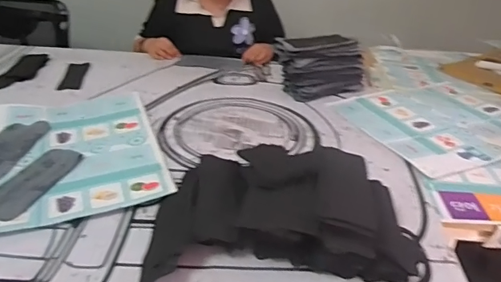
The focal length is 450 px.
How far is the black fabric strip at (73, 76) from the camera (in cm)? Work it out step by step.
Edges: (56, 89), (89, 63)
True size ≈ 12.7 cm
Apparent size = √((89 - 56)² + (89 - 63)²) = 42 px
Depth = focal length × true size / apparent size = 450 × 12.7 / 42 = 136.1 cm
